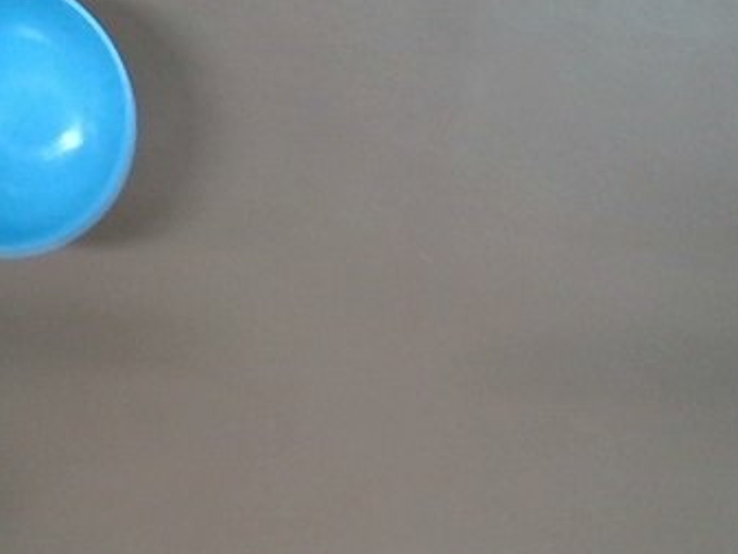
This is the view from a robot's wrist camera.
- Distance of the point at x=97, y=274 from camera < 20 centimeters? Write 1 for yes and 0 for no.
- 0
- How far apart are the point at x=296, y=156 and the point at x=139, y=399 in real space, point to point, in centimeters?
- Approximately 17 centimeters
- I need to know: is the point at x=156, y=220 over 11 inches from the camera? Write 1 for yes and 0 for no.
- 1
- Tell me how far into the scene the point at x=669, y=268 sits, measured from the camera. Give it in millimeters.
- Approximately 502 millimeters
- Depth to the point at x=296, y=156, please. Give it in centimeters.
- Approximately 46 centimeters
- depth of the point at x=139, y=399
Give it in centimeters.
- Approximately 48 centimeters
